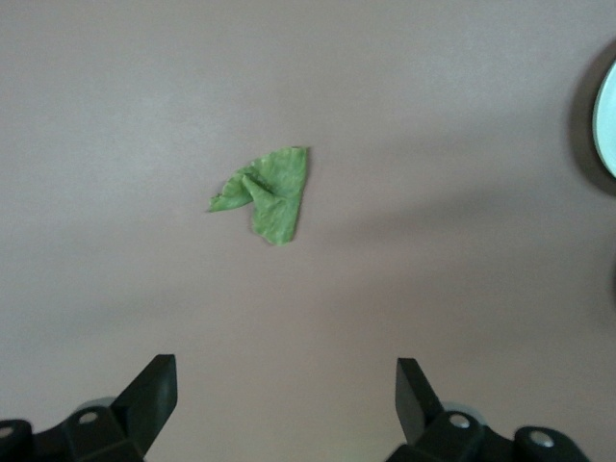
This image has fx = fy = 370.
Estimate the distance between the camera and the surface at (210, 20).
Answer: 39.4 cm
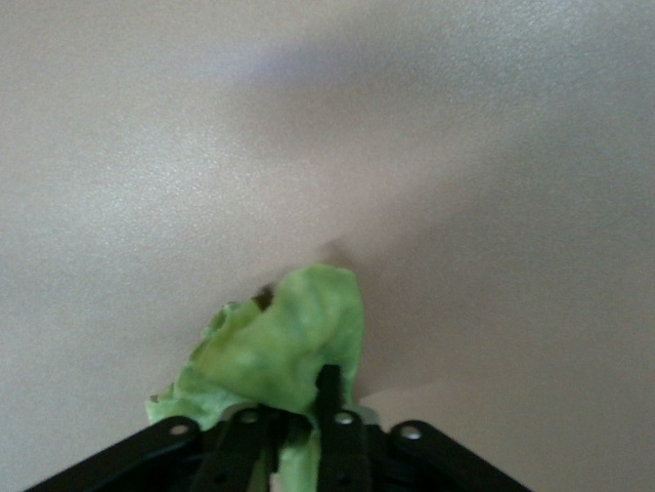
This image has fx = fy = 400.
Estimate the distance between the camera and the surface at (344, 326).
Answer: 13.1 cm
